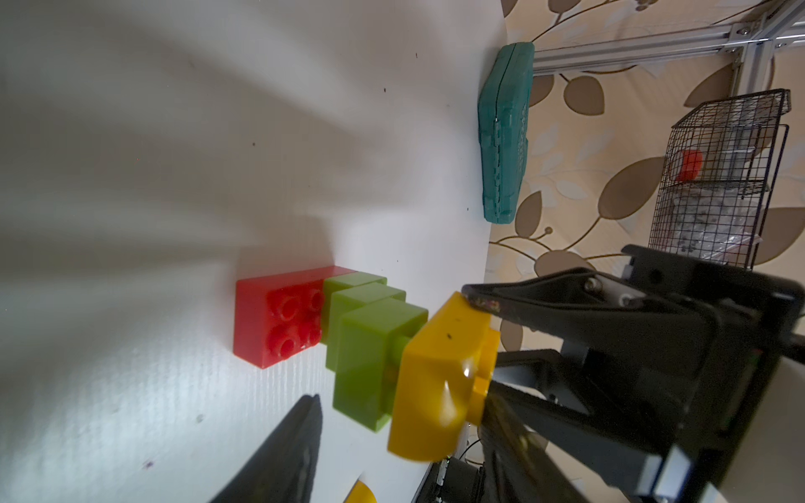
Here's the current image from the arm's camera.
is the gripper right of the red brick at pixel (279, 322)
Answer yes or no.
Yes.
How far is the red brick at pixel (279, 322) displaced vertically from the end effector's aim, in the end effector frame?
8 mm up.
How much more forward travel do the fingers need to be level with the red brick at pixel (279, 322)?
32 mm.
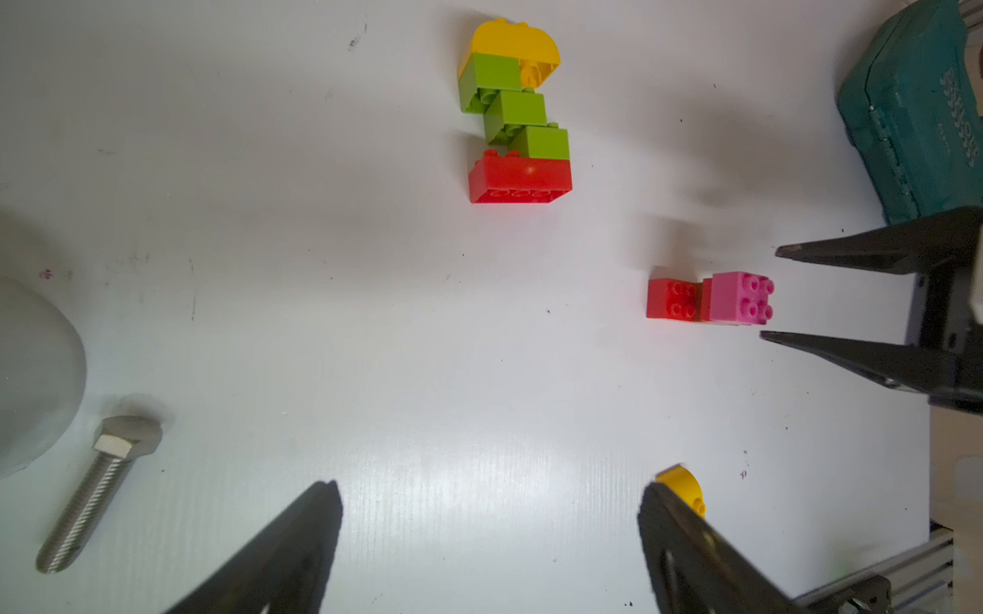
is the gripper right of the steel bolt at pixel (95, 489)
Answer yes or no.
Yes.
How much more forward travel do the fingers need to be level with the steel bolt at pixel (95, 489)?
42 mm.
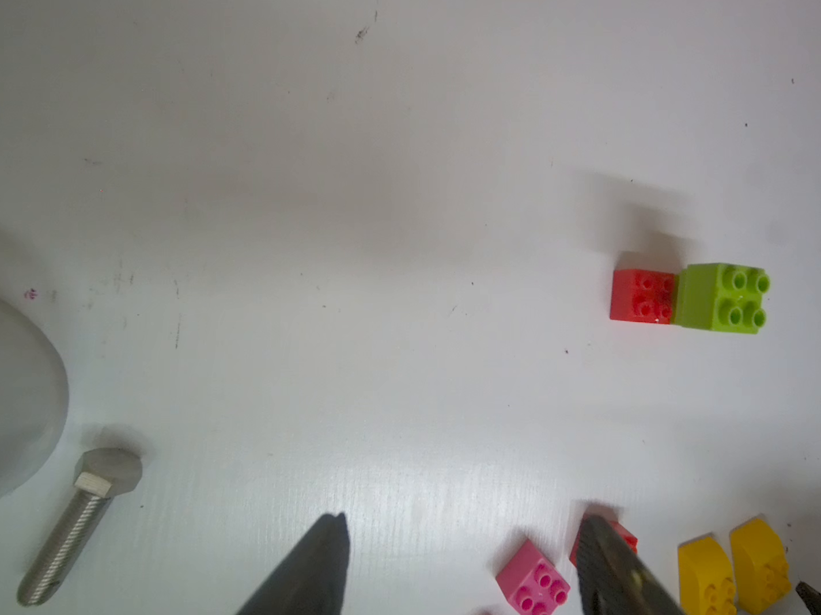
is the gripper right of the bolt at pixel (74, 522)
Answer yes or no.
Yes.
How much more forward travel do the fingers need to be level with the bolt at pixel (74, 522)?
50 mm.
